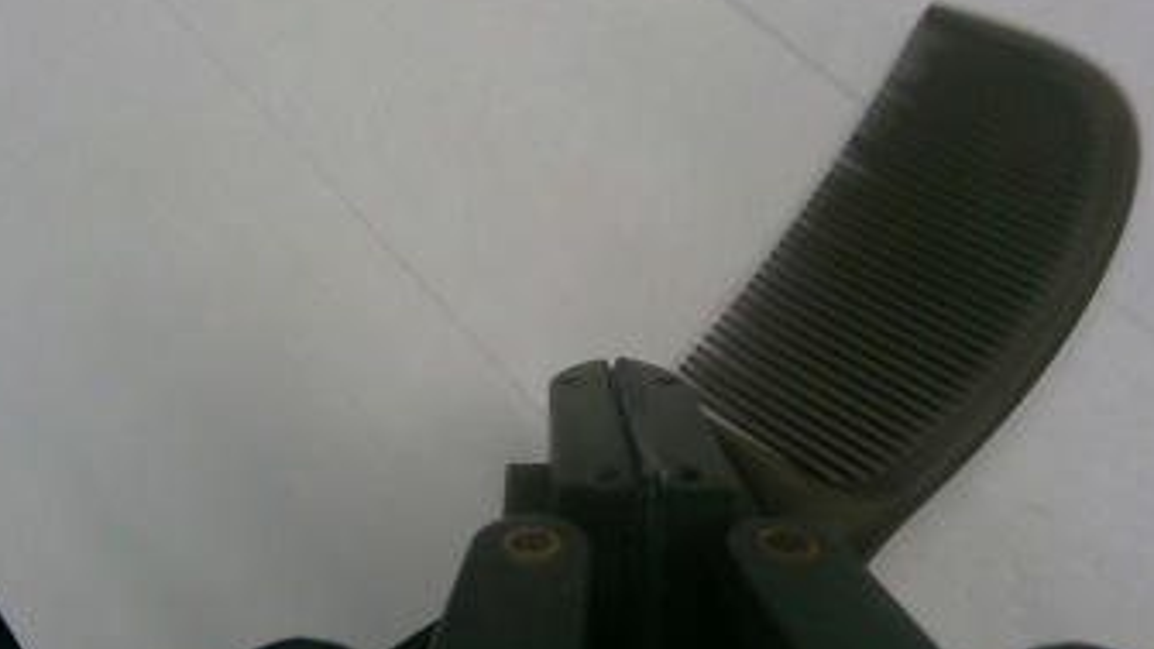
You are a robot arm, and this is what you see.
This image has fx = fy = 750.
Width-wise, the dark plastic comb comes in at 2.0 inches.
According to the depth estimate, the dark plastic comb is 5.5 inches from the camera.
